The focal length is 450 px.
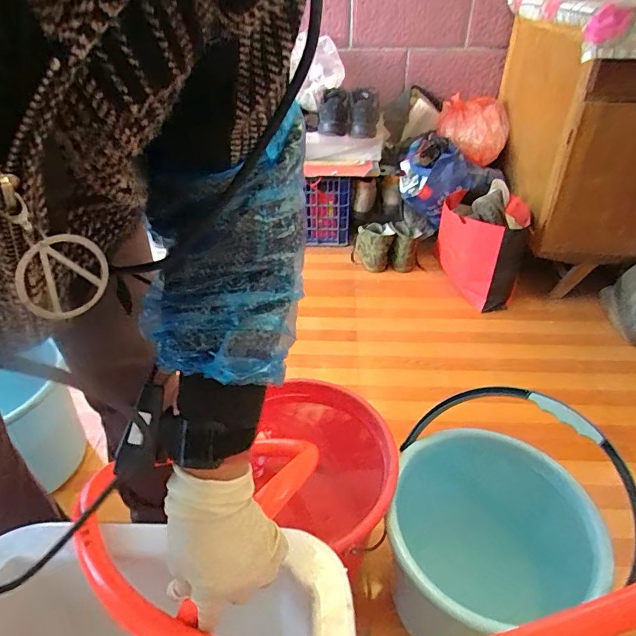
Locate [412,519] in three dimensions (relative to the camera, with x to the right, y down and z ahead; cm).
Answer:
(17.8, 38.1, 84.7)

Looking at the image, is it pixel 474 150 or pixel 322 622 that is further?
pixel 474 150

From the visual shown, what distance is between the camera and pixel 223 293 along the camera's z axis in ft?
1.06

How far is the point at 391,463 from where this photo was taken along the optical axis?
2.080ft

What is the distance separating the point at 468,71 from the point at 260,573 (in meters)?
1.72

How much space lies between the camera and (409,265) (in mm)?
1551

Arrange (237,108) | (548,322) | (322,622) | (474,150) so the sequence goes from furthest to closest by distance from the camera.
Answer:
(474,150) → (548,322) → (322,622) → (237,108)

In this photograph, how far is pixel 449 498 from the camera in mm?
812

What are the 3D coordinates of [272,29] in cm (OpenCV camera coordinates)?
(-2.3, -14.9, 23.1)

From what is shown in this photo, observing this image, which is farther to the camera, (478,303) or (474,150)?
(474,150)

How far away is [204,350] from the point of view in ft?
1.07

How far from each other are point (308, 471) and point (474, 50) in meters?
1.64

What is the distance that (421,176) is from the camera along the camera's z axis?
146.8 centimetres

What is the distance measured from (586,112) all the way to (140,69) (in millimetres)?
1250

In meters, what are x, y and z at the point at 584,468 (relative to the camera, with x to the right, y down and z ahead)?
(0.540, 0.305, 0.908)

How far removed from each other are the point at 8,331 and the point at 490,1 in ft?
5.97

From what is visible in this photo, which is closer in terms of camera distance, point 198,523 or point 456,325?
point 198,523

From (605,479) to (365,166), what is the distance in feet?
3.66

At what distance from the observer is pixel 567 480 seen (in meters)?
0.64

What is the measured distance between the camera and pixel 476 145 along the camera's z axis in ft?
5.01

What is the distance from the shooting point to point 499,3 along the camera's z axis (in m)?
1.49

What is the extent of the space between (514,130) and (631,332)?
2.412 feet

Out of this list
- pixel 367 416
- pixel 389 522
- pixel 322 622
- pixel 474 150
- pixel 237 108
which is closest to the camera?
pixel 237 108
